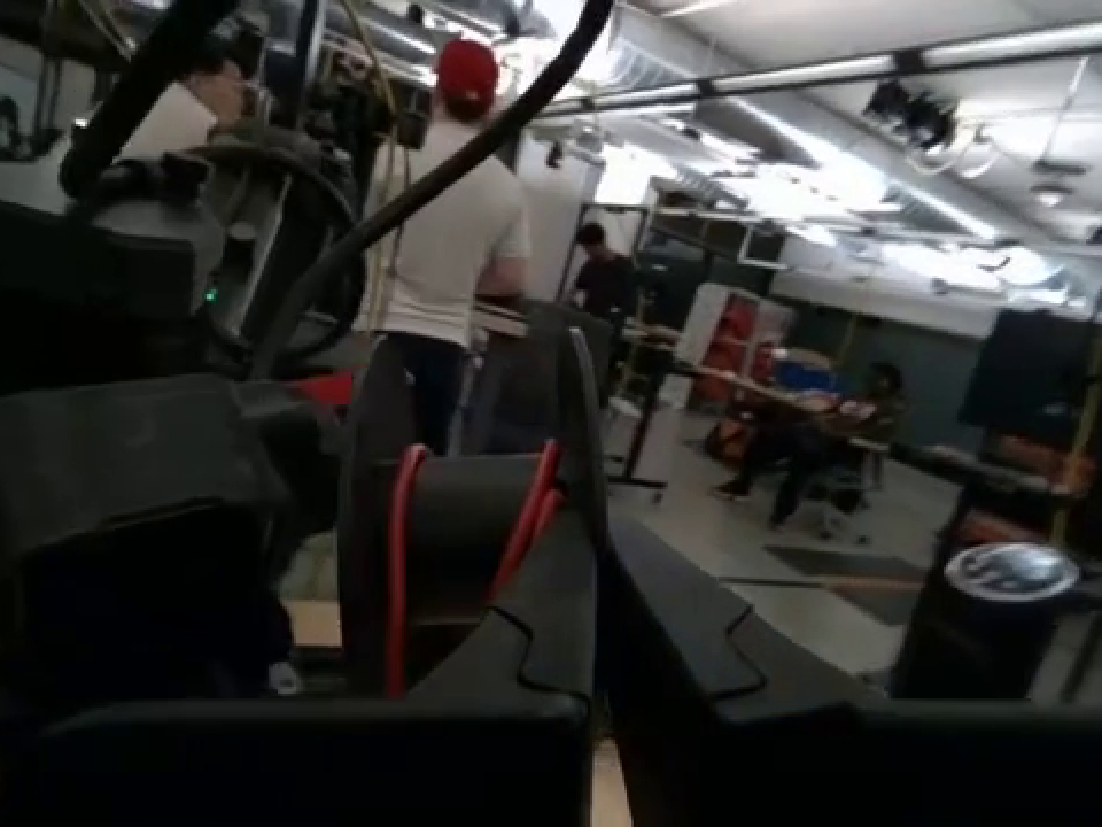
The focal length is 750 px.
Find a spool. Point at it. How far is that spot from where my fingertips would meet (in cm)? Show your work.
Where the fingertips would meet: at (595, 544), depth ≈ 10.9 cm
Spool: at (467, 506), depth ≈ 12.0 cm
Ahead = object depth - fingertip depth = 12.0 - 10.9 = 1.1 cm
Right of the fingertips ≈ -2.0 cm
Down from the fingertips ≈ -0.4 cm
Total distance = √(ahead² + right² + down²) = √(1.1² + (-2.0)² + (-0.4)²) = 2.3 cm
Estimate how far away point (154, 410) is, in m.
0.146
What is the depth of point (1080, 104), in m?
3.865
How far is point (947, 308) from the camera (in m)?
4.973
